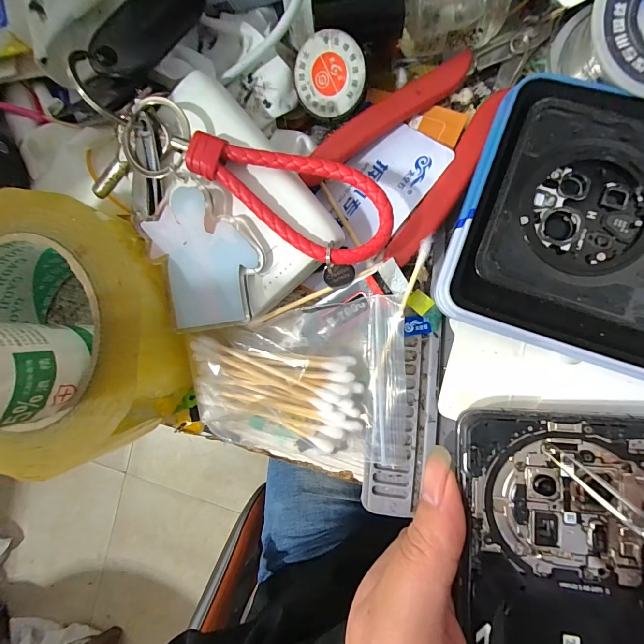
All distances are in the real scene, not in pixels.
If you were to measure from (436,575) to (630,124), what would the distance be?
0.590 feet

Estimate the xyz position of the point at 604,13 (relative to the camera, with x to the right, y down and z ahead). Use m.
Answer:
(0.097, -0.105, 0.114)

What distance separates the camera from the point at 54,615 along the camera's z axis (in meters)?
0.954

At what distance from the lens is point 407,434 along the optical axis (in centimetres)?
15.3

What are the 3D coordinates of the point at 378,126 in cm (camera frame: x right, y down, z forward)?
(2.5, -8.7, 14.9)

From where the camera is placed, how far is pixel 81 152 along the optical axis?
177 millimetres

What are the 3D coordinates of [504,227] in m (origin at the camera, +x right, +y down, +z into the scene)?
(0.071, -0.037, 0.129)

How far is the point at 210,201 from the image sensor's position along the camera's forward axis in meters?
0.141

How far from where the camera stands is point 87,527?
0.990 meters

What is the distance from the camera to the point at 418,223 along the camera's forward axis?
0.471ft

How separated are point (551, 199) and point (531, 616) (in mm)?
157

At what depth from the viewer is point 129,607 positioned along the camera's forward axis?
0.952 metres

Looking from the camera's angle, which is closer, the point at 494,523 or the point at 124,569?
the point at 494,523

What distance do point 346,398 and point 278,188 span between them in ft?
0.317

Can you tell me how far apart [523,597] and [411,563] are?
0.045 meters

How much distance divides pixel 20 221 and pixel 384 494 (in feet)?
0.675

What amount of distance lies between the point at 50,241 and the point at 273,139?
0.358 feet

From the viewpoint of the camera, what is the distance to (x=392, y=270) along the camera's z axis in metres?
0.146

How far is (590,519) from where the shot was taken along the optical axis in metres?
0.119

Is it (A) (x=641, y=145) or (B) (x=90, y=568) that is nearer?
(A) (x=641, y=145)

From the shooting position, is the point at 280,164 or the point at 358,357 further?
the point at 358,357
